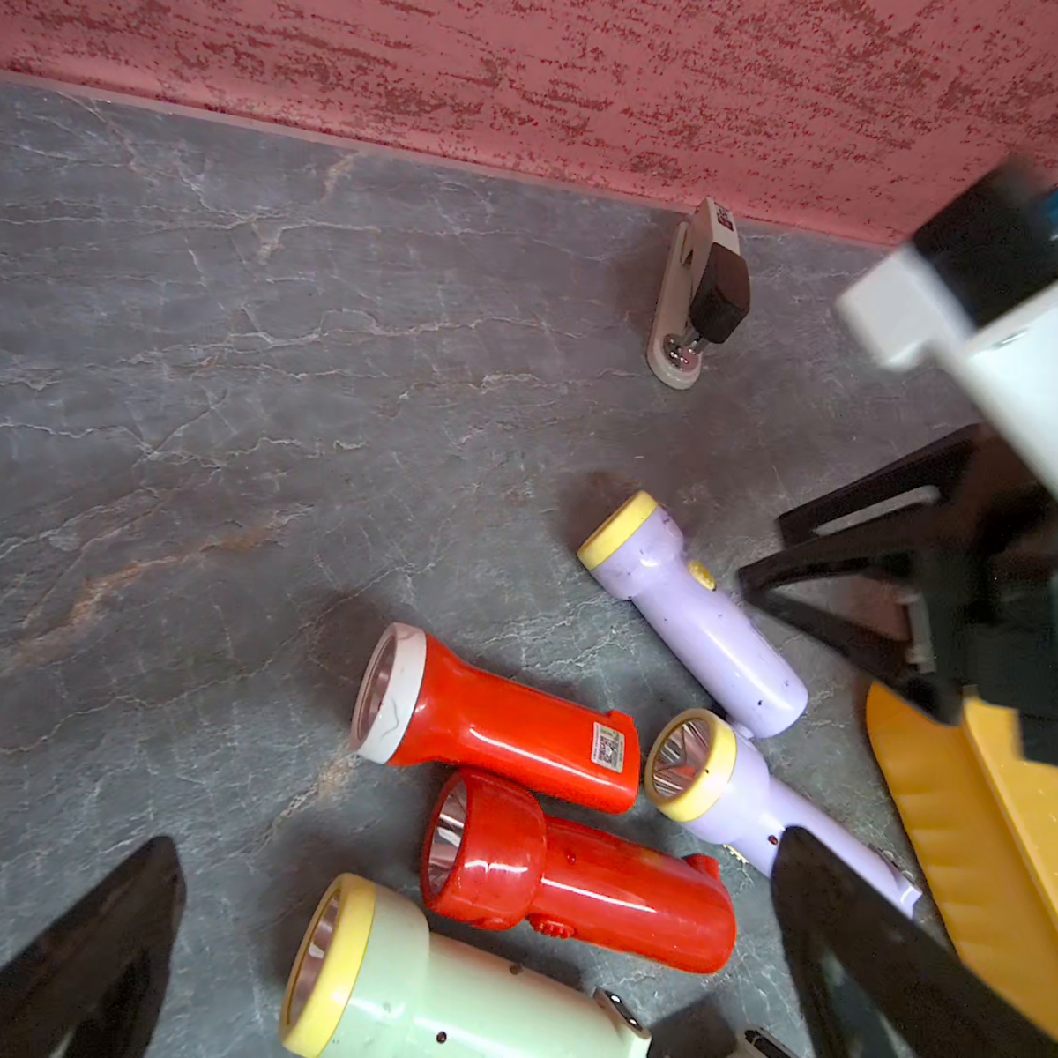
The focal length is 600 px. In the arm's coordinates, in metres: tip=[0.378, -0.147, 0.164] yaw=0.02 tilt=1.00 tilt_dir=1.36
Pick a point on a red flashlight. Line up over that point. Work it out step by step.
Red flashlight: at (516, 865)
Going straight down, the gripper lands at: (342, 863)
Offset right in the picture: about 0.052 m
Offset up in the picture: about -0.001 m
Picture right, in the arm's axes = (cos(yaw), sin(yaw)) = (cos(0.02), sin(0.02)) = (1.000, 0.020)
Picture up, in the arm's axes = (-sin(yaw), cos(yaw)) = (-0.020, 1.000)
Move = offset right * picture right + offset up * picture up = 0.052 * (1.000, 0.020) + (-0.001) * (-0.020, 1.000) = (0.052, 0.000) m
Target = tip + move = (0.378, -0.147) + (0.052, 0.000) = (0.430, -0.147) m
Distance to move = sqrt(0.052^2 + 0.000^2) = 0.052 m
Lined up already (within 0.02 m)? 0.052 >= 0.02, so no
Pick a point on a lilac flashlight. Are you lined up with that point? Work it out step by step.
Lilac flashlight: at (634, 553)
Going straight down, the gripper lands at: (342, 863)
Offset right in the picture: about 0.116 m
Offset up in the picture: about 0.120 m
Picture right, in the arm's axes = (cos(yaw), sin(yaw)) = (cos(0.02), sin(0.02)) = (1.000, 0.020)
Picture up, in the arm's axes = (-sin(yaw), cos(yaw)) = (-0.020, 1.000)
Move = offset right * picture right + offset up * picture up = 0.116 * (1.000, 0.020) + 0.120 * (-0.020, 1.000) = (0.114, 0.122) m
Target = tip + move = (0.378, -0.147) + (0.114, 0.122) = (0.492, -0.025) m
Distance to move = sqrt(0.114^2 + 0.122^2) = 0.167 m
Lined up (within 0.02 m)? 0.167 >= 0.02, so no
